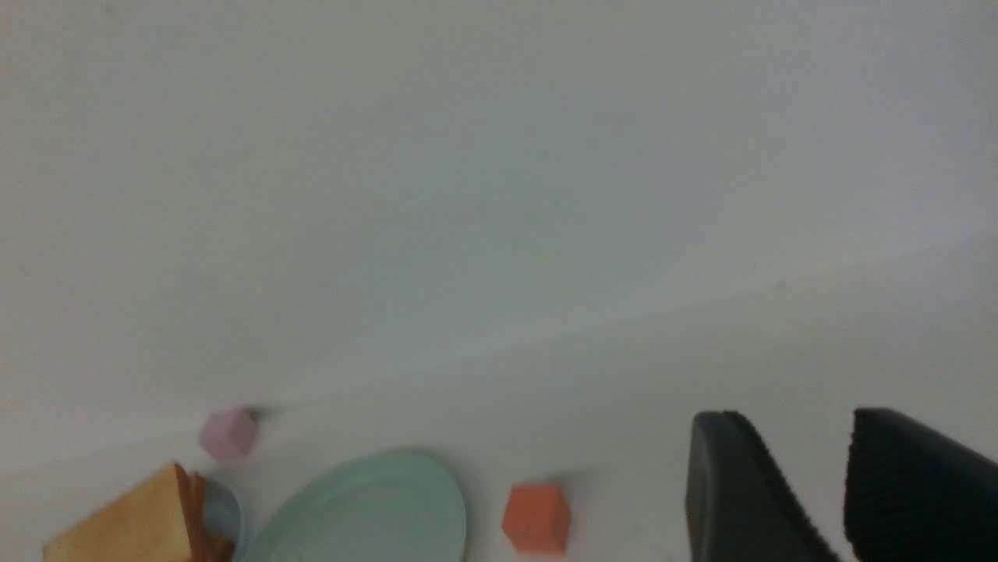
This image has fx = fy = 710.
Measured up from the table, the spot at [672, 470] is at 0.000 m.
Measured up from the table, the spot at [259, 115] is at 0.290 m.
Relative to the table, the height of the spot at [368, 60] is 0.301 m.
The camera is 0.428 m above the table.
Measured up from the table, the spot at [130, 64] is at 0.354 m.
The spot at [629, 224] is 0.108 m above the table.
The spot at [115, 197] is 0.266 m above the table.
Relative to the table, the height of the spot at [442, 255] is 0.129 m.
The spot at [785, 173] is 0.114 m above the table.
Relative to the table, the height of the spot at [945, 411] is 0.000 m.
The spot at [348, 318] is 0.091 m above the table.
